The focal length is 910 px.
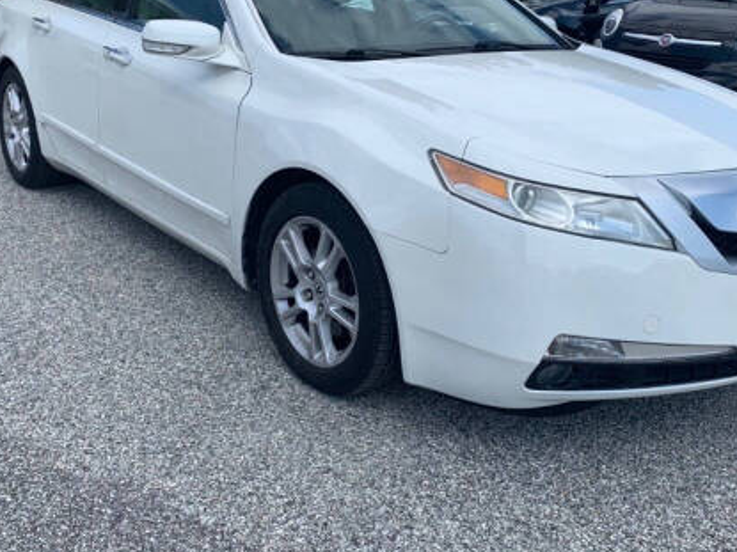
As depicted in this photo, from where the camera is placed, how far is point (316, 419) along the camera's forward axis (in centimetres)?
302

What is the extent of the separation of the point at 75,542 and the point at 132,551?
16 cm

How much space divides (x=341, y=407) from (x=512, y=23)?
6.51 ft

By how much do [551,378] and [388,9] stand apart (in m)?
1.82

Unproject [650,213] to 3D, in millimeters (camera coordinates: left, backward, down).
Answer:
(-775, -2477, -171)

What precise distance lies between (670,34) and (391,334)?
5.36 m

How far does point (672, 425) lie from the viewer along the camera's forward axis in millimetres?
3075

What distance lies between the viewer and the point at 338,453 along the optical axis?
9.31 feet

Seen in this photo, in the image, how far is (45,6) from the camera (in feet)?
15.9

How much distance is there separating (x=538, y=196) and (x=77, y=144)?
2818mm

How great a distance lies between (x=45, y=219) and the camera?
4.93m

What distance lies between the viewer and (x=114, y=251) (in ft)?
14.8

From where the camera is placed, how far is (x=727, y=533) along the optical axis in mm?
2537

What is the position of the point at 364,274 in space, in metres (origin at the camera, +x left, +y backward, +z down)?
(0.01, -2.79, -0.01)

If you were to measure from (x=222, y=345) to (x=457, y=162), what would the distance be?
141 cm

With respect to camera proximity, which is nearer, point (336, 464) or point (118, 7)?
point (336, 464)

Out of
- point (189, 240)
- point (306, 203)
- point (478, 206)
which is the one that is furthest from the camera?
point (189, 240)

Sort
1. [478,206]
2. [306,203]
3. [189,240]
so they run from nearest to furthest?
[478,206]
[306,203]
[189,240]

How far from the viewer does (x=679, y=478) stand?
279cm

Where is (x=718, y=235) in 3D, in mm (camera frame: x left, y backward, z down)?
(-991, -2559, -116)

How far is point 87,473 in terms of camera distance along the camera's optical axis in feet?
8.83

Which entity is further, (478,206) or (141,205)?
(141,205)

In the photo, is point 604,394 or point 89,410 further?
point 89,410
